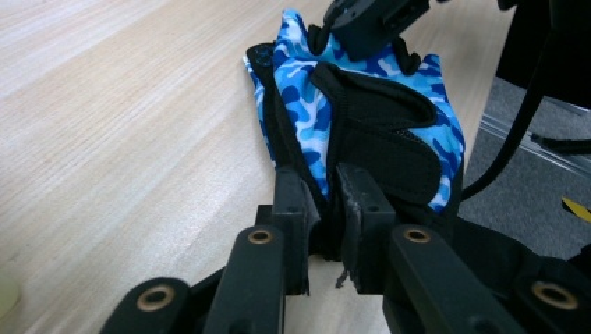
Q: For this photo, is the spot at pixel (331,301) or the spot at pixel (265,53) closer to the camera?
A: The spot at pixel (331,301)
Q: Is the glove at (300,105) in excess of 2 in from the lens? (Y/N)
A: Y
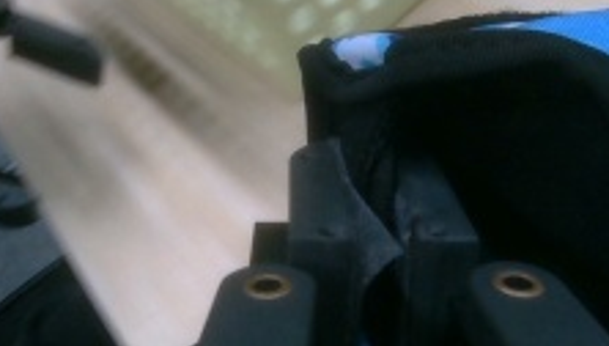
Q: For this photo, is the spot at pixel (67,281) or the spot at pixel (6,267) closer to the camera?
A: The spot at pixel (67,281)
Q: Is the spot at pixel (278,100) in excess of 7 in from the lens? (Y/N)
A: Y
